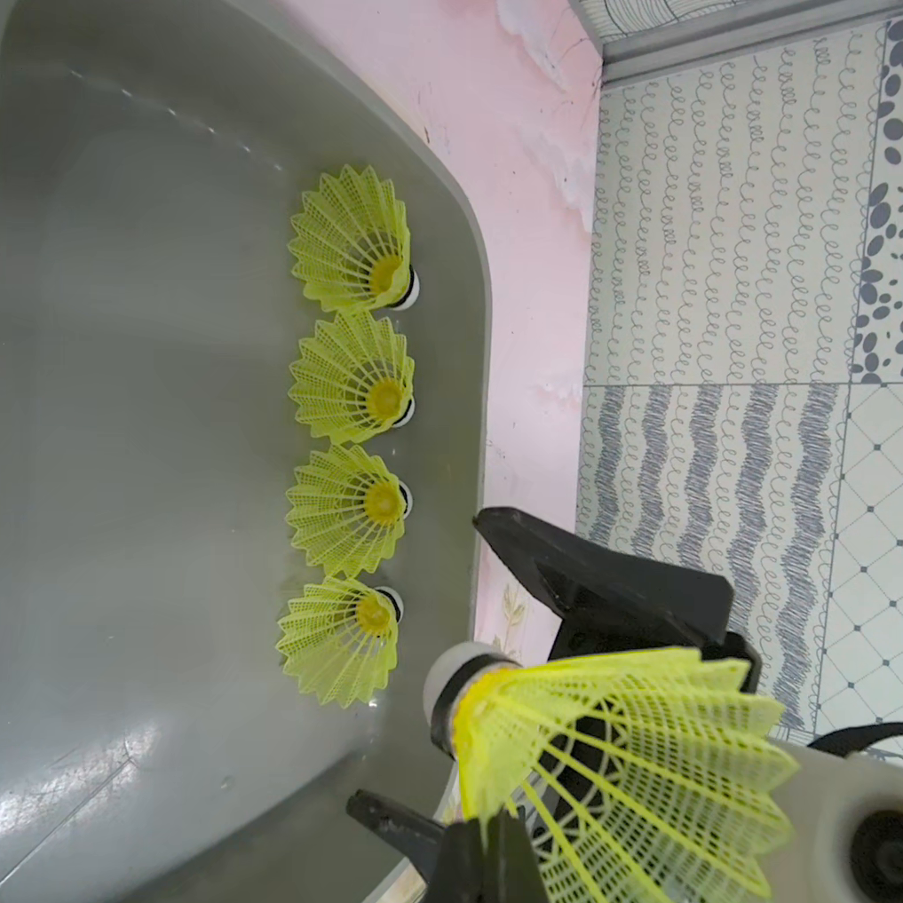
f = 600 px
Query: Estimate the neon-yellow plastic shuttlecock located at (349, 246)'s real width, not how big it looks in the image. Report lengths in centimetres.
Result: About 6.0 centimetres.
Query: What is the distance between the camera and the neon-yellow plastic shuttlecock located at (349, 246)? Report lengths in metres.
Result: About 0.302 metres.
